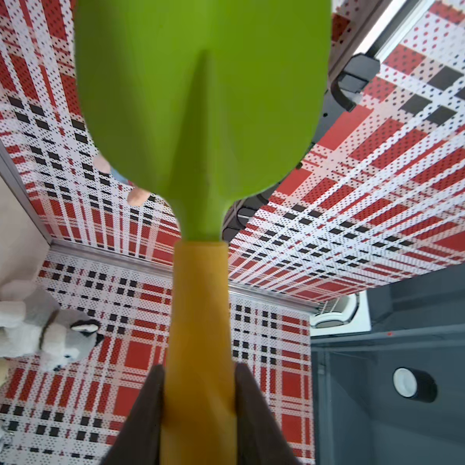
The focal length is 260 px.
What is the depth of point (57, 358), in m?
0.544
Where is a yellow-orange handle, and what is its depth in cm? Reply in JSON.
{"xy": [197, 430], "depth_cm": 6.9}
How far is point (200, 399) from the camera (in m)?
0.072
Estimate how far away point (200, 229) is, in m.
0.080
